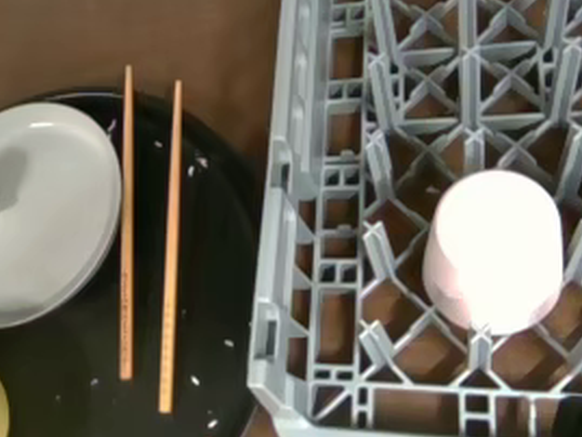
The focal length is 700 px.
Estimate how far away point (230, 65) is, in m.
0.57
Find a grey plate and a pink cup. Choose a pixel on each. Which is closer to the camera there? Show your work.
Grey plate: pixel (16, 262), depth ≈ 55.0 cm
Pink cup: pixel (492, 256), depth ≈ 33.7 cm
Depths: 33.7 < 55.0
Closer: pink cup
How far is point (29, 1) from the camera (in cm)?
67.2
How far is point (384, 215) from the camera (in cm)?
45.7
